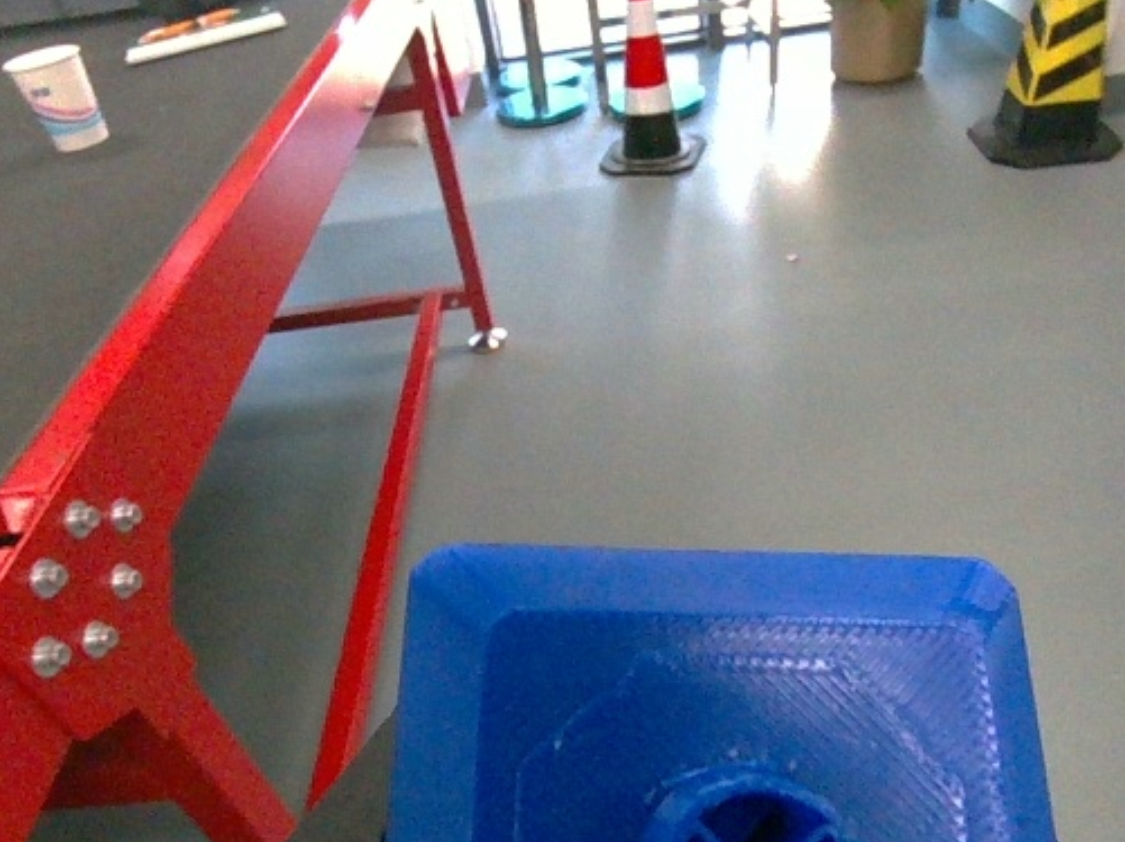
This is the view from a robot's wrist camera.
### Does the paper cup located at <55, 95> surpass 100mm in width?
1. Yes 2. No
2. No

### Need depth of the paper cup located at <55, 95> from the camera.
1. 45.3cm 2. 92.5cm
2. 92.5cm

